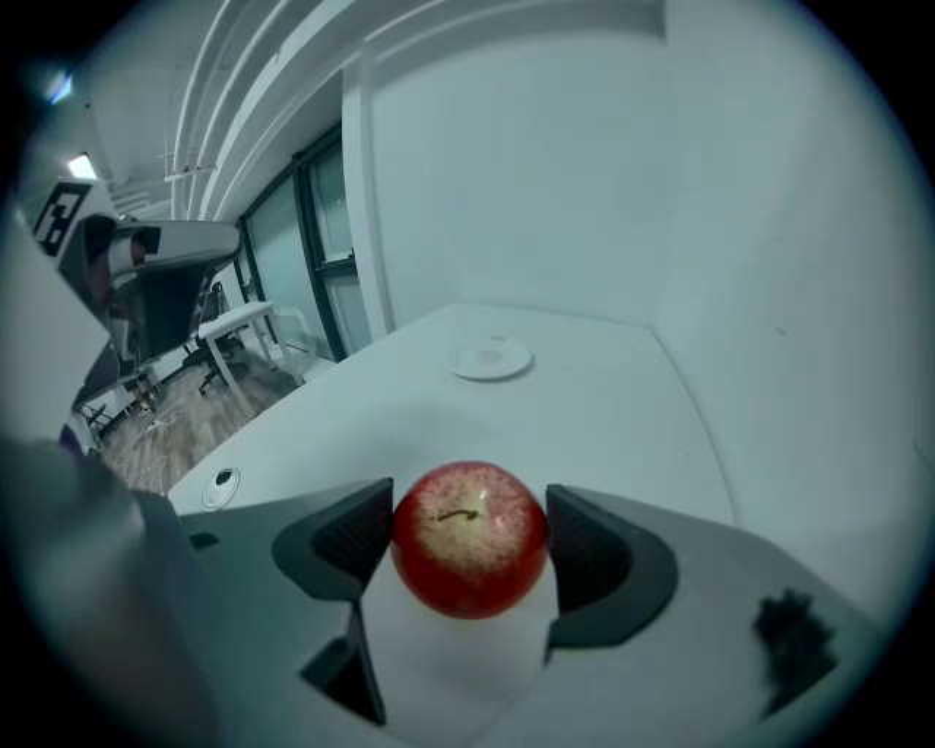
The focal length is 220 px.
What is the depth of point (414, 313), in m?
0.838
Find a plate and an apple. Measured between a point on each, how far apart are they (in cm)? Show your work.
Plate: at (491, 360), depth ≈ 36.8 cm
Apple: at (472, 536), depth ≈ 7.1 cm
Offset across the image ≈ 9.1 cm
Depth offset = 36.8 − 7.1 = 29.7 cm
Distance = √(offset across the image² + depth offset²) = √(9.1² + 29.7²) = 31.1 cm
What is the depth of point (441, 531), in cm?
7.3
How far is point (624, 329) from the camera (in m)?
0.480
